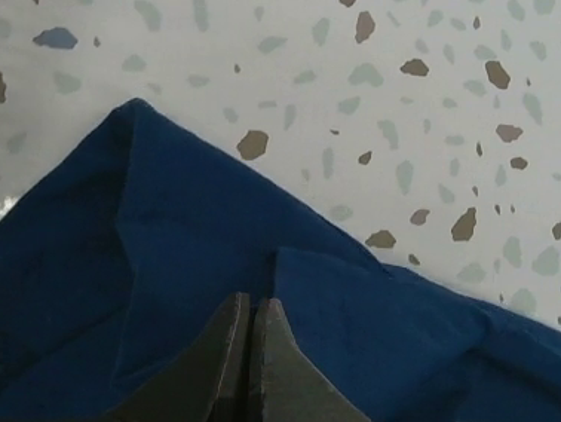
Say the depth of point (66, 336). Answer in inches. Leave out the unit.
10.5

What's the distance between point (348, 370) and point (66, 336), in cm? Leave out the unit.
14.2

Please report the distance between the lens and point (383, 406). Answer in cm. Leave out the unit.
31.2

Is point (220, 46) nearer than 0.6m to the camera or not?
Yes.

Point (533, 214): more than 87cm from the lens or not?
No.

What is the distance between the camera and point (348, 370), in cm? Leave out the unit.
30.4

